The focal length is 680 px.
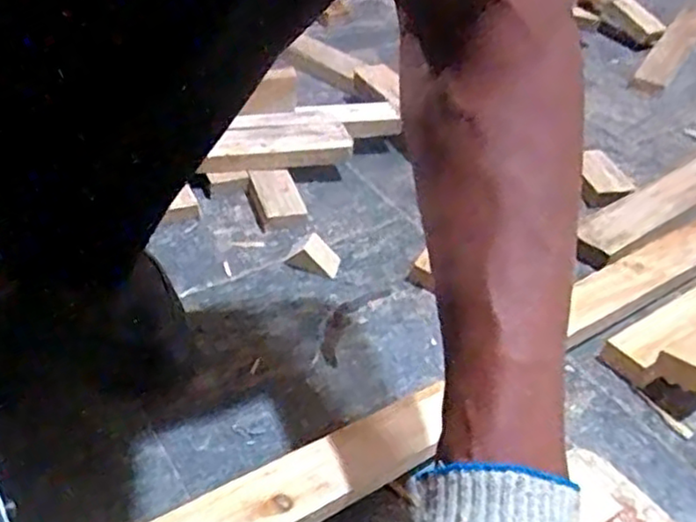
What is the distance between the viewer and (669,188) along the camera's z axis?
2.337ft

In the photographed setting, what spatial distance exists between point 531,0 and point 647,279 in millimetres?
335

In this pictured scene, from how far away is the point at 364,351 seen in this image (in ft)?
1.695

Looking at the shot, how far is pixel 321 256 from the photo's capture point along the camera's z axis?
1.855ft

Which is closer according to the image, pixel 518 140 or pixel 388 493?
pixel 518 140

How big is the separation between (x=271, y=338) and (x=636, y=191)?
0.385 meters

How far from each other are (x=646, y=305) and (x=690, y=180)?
194 mm

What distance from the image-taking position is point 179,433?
439 millimetres

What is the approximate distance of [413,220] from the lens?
64.5cm

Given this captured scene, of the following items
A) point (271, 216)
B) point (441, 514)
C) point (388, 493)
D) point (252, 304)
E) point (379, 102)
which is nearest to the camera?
point (441, 514)

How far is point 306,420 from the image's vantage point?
463 mm

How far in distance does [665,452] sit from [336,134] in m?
0.378

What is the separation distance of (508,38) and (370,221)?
319mm

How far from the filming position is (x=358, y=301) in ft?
1.808

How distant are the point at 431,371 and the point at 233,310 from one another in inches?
6.16

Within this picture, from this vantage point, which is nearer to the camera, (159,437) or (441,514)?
(441,514)

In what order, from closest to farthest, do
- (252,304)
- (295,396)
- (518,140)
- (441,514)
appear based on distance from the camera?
(441,514) < (518,140) < (295,396) < (252,304)

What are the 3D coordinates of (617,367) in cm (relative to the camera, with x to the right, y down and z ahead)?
(19.1, 7.9, 53.2)

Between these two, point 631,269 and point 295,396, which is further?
point 631,269

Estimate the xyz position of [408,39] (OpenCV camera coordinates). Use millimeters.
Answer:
(28, -109, 358)

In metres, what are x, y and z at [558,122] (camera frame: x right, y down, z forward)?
(0.089, -0.059, 0.323)

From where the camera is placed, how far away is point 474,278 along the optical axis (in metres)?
0.305

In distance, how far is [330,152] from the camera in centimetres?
66.2
